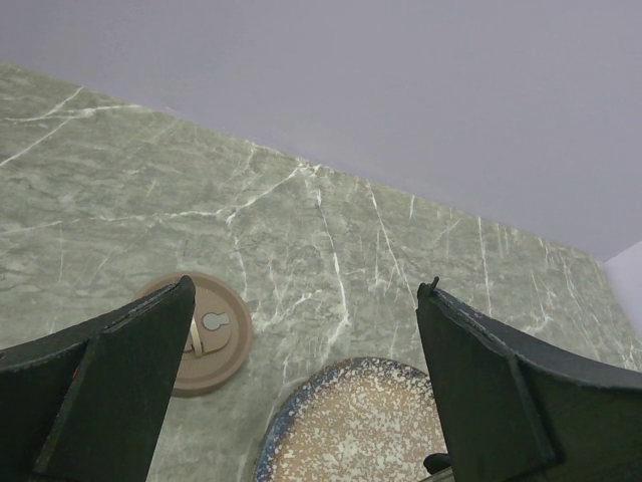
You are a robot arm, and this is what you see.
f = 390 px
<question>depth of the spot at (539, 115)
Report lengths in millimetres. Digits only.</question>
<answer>575</answer>
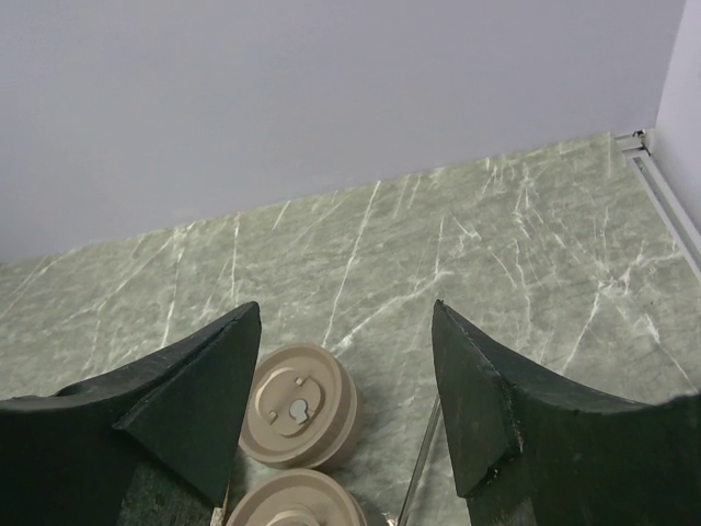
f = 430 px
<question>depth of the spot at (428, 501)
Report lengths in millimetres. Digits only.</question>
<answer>372</answer>
